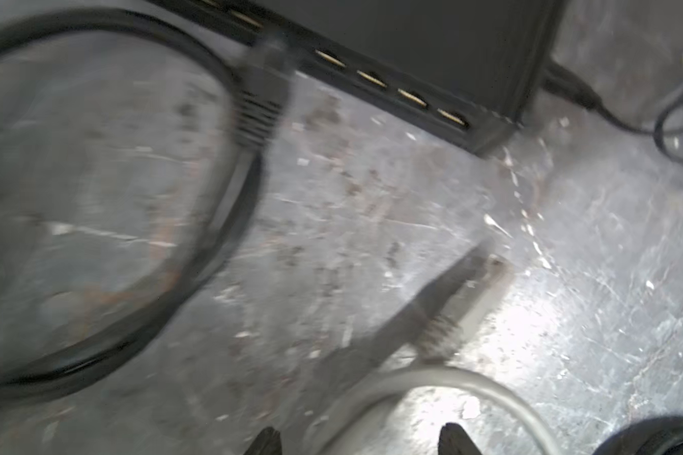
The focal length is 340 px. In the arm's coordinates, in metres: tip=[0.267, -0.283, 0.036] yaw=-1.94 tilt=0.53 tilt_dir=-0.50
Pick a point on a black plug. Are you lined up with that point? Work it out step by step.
Black plug: pixel (266, 72)
Going straight down, the gripper lands at: (350, 413)
Error right in the image ≈ -0.027 m
Error up in the image ≈ 0.102 m
Image right, in the arm's axes = (cos(yaw), sin(yaw)) = (cos(-1.94), sin(-1.94)) = (-0.361, -0.933)
Image up, in the arm's axes = (-sin(yaw), cos(yaw)) = (0.933, -0.361)
Move = error right * image right + error up * image up = -0.027 * (-0.361, -0.933) + 0.102 * (0.933, -0.361) = (0.105, -0.012) m
Target = tip + move = (0.267, -0.283) + (0.105, -0.012) = (0.372, -0.295) m
Distance to move = sqrt(0.105^2 + (-0.012)^2) = 0.106 m
Lined up (within 0.02 m)? 0.106 >= 0.02, so no
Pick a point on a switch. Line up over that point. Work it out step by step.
Switch: pixel (401, 18)
Going straight down, the gripper lands at: (350, 413)
Error right in the image ≈ 0.014 m
Error up in the image ≈ 0.115 m
Image right, in the arm's axes = (cos(yaw), sin(yaw)) = (cos(-1.94), sin(-1.94)) = (-0.361, -0.933)
Image up, in the arm's axes = (-sin(yaw), cos(yaw)) = (0.933, -0.361)
Move = error right * image right + error up * image up = 0.014 * (-0.361, -0.933) + 0.115 * (0.933, -0.361) = (0.102, -0.055) m
Target = tip + move = (0.267, -0.283) + (0.102, -0.055) = (0.369, -0.338) m
Distance to move = sqrt(0.102^2 + (-0.055)^2) = 0.116 m
Lined up to begin with (within 0.02 m)? 0.116 >= 0.02, so no
